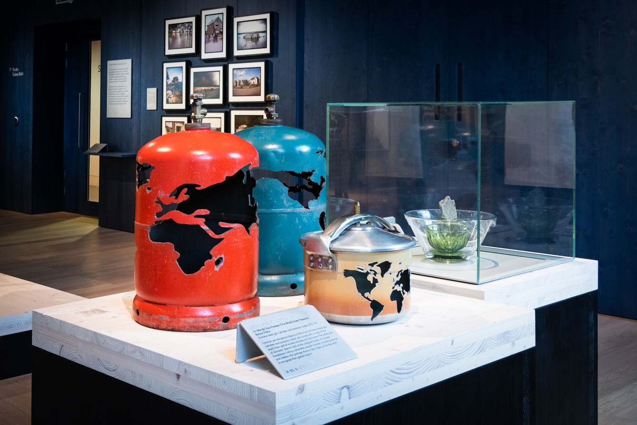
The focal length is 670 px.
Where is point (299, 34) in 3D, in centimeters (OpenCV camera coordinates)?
(-18, -166, 627)

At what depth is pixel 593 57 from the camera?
425 centimetres

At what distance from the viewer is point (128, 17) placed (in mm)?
7902

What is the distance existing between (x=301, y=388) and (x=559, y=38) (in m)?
3.98

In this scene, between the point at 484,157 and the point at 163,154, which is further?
the point at 484,157

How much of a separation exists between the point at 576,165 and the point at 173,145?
11.9 feet

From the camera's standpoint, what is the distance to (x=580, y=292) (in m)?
2.06

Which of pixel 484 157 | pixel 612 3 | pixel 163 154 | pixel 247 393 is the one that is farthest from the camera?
pixel 612 3

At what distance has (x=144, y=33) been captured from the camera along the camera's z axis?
7.77m

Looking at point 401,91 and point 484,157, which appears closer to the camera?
point 484,157

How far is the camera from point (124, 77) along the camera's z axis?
795 cm

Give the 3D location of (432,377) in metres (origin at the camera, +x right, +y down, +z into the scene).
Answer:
(0.22, 0.31, 1.27)

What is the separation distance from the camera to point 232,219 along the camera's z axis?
1345 mm

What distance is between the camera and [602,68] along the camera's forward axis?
4.21 meters

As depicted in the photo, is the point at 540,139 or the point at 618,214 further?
the point at 618,214

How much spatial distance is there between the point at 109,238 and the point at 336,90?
2.96m

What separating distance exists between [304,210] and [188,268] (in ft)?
1.58

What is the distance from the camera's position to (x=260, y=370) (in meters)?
1.12

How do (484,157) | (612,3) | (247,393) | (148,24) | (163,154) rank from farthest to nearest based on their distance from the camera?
(148,24) → (612,3) → (484,157) → (163,154) → (247,393)

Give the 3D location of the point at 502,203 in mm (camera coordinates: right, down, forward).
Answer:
(573, -28, 2078)

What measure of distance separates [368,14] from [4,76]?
624 centimetres

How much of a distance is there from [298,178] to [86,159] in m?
7.78

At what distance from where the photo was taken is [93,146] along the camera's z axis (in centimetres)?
816
